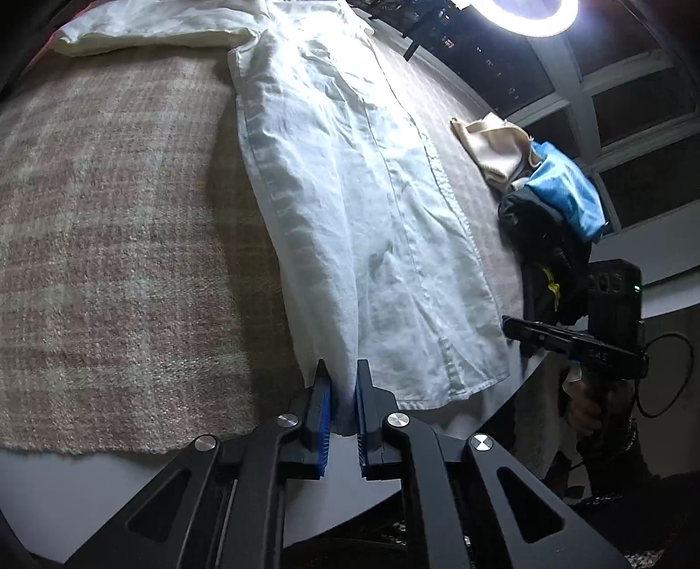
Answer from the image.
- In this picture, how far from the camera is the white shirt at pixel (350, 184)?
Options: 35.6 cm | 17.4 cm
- 17.4 cm
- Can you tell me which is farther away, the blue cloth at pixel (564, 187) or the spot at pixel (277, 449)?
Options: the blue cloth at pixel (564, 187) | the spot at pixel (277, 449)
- the blue cloth at pixel (564, 187)
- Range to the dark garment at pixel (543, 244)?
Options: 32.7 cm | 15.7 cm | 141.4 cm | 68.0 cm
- 32.7 cm
